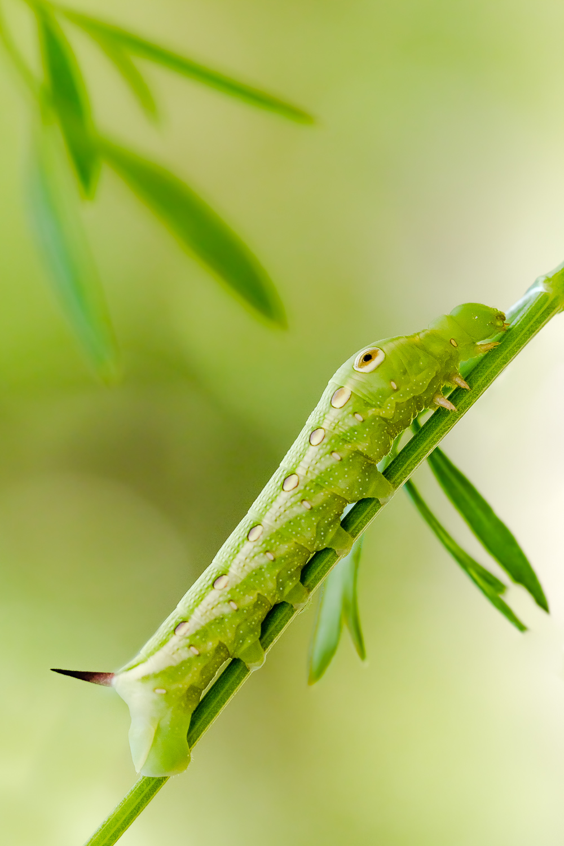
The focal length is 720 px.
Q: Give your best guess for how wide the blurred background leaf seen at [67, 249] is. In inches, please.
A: 0.2
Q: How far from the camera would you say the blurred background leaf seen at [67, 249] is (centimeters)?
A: 8.7
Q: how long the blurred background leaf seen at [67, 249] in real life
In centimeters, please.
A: 3.2
